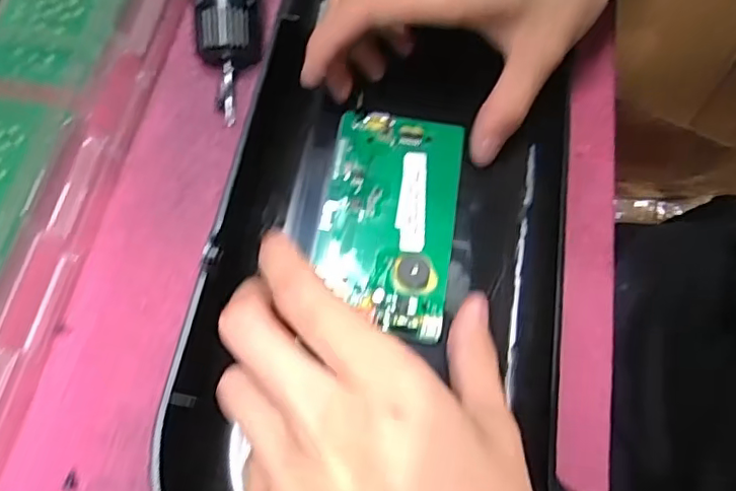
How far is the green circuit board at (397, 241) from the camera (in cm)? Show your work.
Edges: (410, 119), (385, 332)
Real size ≈ 9.8 cm
Apparent size = √((410 − 385)² + (332 − 119)²) = 214 px
Focal length ≈ 600 px
Depth = focal length × real size ÷ apparent size = 600 × 9.8 ÷ 214 = 27.5 cm
